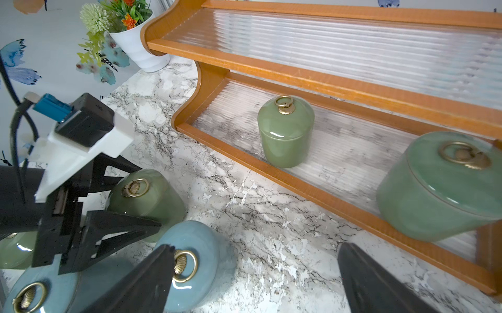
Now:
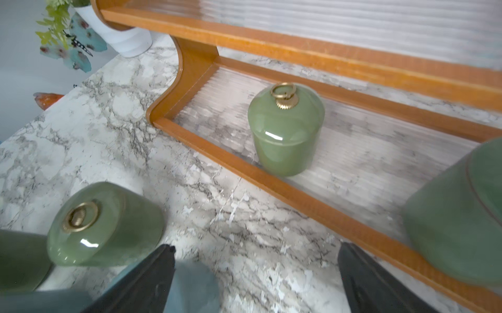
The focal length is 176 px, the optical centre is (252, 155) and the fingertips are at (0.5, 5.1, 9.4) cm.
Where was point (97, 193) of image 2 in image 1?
[146, 174]
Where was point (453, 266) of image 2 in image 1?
[407, 226]
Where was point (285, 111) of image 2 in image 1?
[285, 116]
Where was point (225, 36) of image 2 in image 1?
[244, 65]
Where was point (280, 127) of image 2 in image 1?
[281, 128]
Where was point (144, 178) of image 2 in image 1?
[169, 172]
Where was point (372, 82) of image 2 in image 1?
[339, 97]
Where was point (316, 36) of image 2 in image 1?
[306, 65]
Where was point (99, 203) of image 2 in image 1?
[149, 180]
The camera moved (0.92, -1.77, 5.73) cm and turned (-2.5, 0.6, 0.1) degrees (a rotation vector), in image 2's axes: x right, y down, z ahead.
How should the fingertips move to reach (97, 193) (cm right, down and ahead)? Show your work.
Match in image 1: (146, 174)
Lens distortion: small
Corrected for the turn = (146, 174) rotated by (2.5, -0.6, -0.1) degrees = (144, 167)
Shift in x = 144 - 97 = 47 px
Pixels from centre = 144 - 252 = -108 px
Depth = (focal length * move right - pixels from centre * move ahead) / shift = (176 * 0.92 - (-108) * 5.73) / 47 = (161.92 - (-618.84)) / 47 = 780.76 / 47 = 16.6 cm
Right of the camera ≈ -14.7 cm
Down from the camera ≈ 3.4 cm
Offset = (right, down, depth) - fingertips = (-14.7, 3.4, 16.6) - (0.5, 5.1, 9.4) = (-15.2, -1.7, 7.2) cm
Is that point where the fingertips would close? no
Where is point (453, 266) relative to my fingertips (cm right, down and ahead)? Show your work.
Match in image 1: (407, 226)
Lens distortion: small
Corrected for the turn = (407, 226) rotated by (2.5, -0.6, -0.1) degrees = (401, 216)
Shift in x = 401 - 453 = -52 px
Pixels from centre = 401 - 252 = 149 px
Depth = (focal length * move right - pixels from centre * move ahead) / shift = (176 * 0.92 - 149 * 5.73) / (-52) = (161.92 - 853.77) / (-52) = -691.85 / (-52) = 13.3 cm
Right of the camera ≈ 15.3 cm
Down from the camera ≈ 7.9 cm
Offset = (right, down, depth) - fingertips = (15.3, 7.9, 13.3) - (0.5, 5.1, 9.4) = (14.8, 2.8, 3.9) cm
Is that point where the fingertips would close? no
